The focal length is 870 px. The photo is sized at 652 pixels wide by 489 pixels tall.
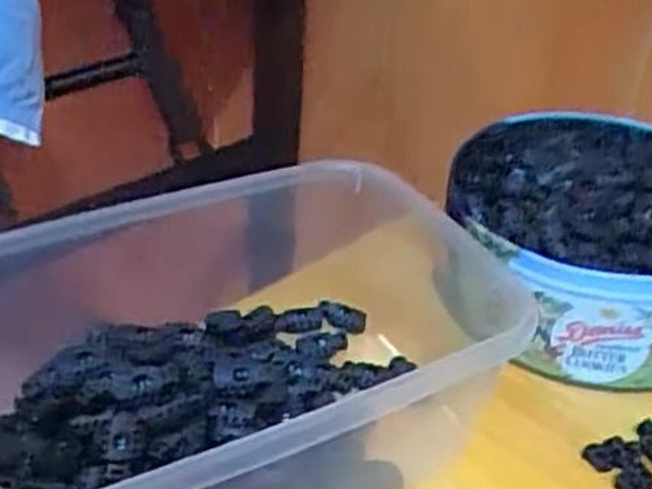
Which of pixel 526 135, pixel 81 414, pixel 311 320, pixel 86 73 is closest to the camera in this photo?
pixel 81 414

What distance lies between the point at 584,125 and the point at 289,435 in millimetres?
371

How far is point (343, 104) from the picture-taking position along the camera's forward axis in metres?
0.724

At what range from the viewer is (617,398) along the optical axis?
1.485ft

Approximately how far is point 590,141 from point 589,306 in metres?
0.174

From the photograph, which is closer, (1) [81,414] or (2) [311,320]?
(1) [81,414]

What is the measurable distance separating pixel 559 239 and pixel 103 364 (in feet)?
0.811

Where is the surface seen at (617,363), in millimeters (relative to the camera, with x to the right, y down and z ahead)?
(154, 63, 450)

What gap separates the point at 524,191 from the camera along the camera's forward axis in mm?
514

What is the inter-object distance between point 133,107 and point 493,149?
31.1 centimetres

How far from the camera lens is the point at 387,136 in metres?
0.795

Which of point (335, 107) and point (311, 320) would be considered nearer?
point (311, 320)

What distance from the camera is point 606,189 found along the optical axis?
1.680 ft

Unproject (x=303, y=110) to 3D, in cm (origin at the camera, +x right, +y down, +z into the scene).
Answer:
(-1.8, -11.1, 72.3)

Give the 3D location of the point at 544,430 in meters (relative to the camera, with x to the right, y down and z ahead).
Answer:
(0.109, 0.093, 0.426)

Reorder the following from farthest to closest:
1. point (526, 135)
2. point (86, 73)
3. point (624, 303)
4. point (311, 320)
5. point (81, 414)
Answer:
1. point (86, 73)
2. point (526, 135)
3. point (311, 320)
4. point (624, 303)
5. point (81, 414)

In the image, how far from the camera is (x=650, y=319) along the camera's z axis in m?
0.436

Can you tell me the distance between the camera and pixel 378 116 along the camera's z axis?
744mm

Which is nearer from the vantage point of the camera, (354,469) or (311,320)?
(354,469)

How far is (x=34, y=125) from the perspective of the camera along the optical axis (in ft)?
1.706

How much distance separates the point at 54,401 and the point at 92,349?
0.098 feet

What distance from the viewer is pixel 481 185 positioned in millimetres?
525

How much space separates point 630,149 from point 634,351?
162 mm
